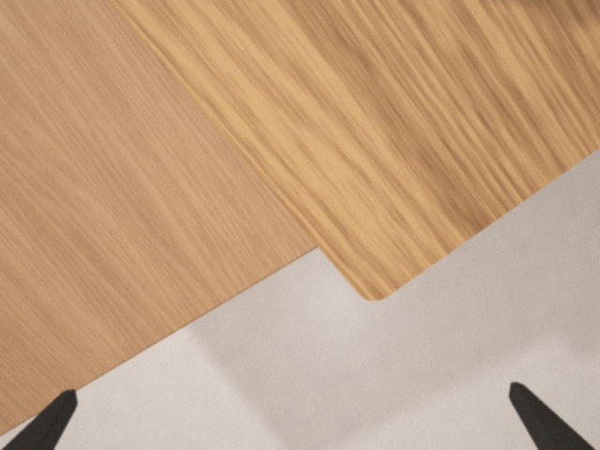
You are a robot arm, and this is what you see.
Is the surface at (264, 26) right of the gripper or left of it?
left
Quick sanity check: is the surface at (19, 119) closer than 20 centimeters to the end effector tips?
No
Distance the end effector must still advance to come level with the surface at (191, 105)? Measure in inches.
Close to 10.5 inches.
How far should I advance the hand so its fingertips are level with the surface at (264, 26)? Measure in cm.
Approximately 26.5 centimeters.
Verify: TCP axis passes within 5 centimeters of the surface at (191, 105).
No
